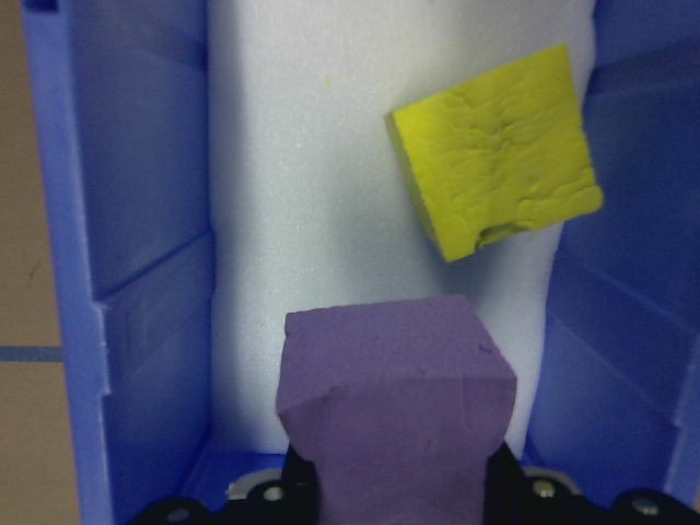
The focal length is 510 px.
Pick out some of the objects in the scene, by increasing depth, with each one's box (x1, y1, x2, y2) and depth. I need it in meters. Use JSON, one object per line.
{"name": "blue plastic bin", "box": [23, 0, 700, 524], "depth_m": 0.153}
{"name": "yellow foam block", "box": [387, 45, 603, 261], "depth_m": 0.176}

